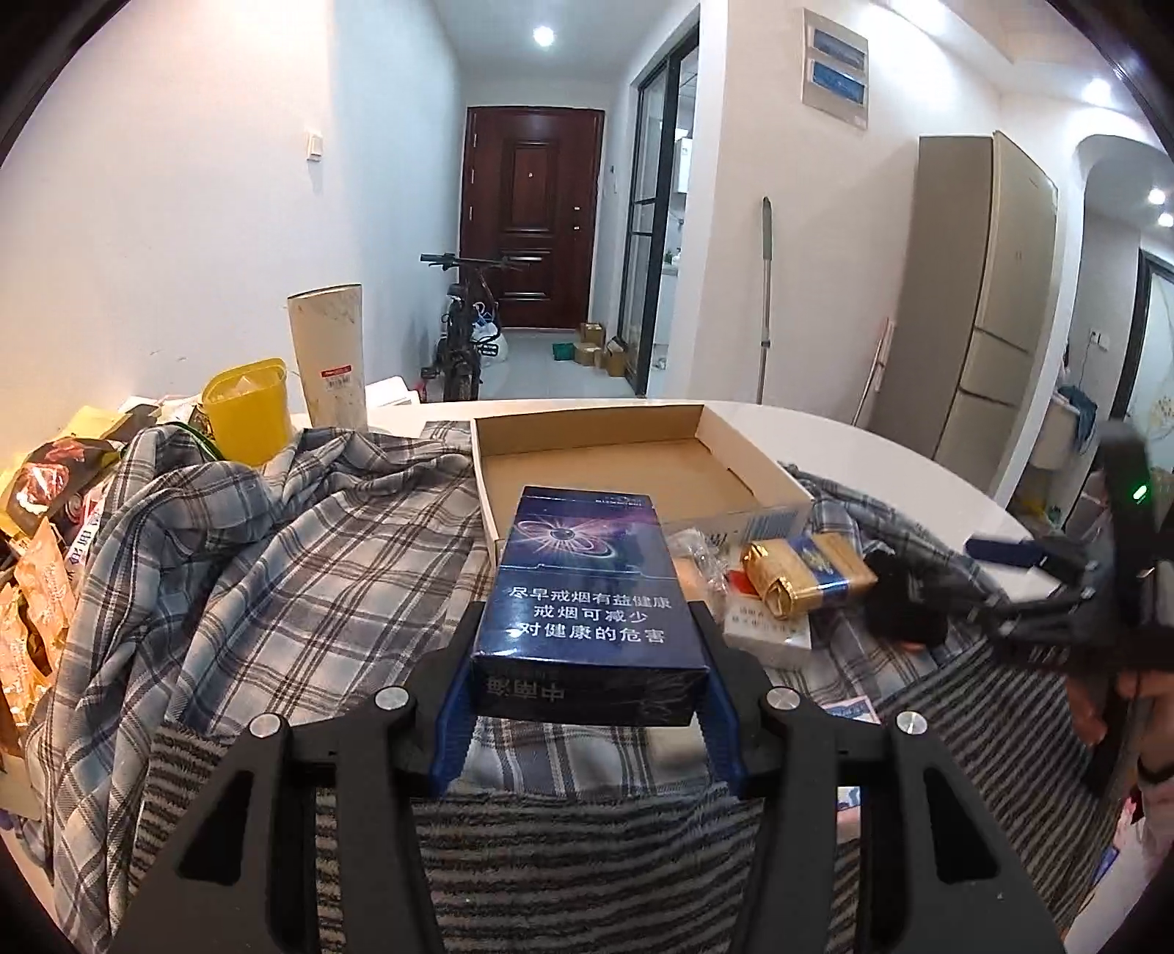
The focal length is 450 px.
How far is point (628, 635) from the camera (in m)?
0.094
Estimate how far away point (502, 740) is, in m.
0.193
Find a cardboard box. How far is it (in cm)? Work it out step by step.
Location: (703, 475)
Edges: (479, 490), (779, 466)
Size in pixels = sqrt((779 - 479)^2 + (490 - 466)^2) = 301 px
True size ≈ 25.8 cm
Depth = focal length * true size / size in pixels = 450 * 25.8 / 301 = 38.6 cm
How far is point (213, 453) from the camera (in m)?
0.358
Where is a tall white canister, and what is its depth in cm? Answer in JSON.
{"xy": [323, 316], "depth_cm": 36.2}
